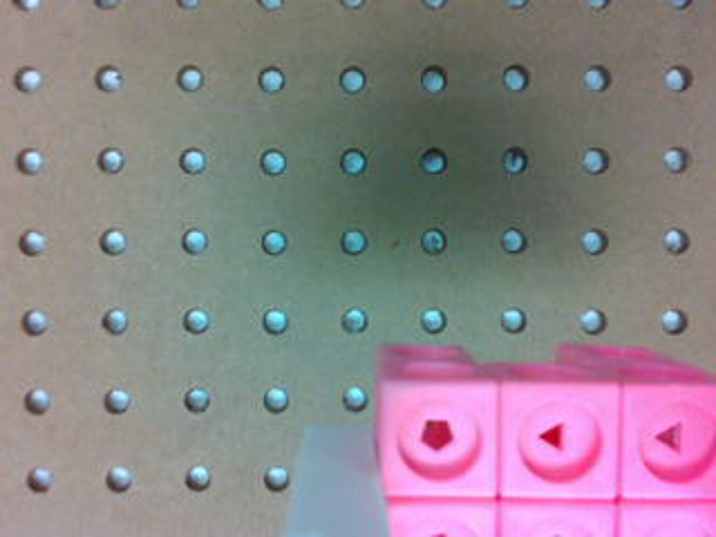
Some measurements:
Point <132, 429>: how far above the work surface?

0.0 centimetres

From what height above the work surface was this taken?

21.7 centimetres

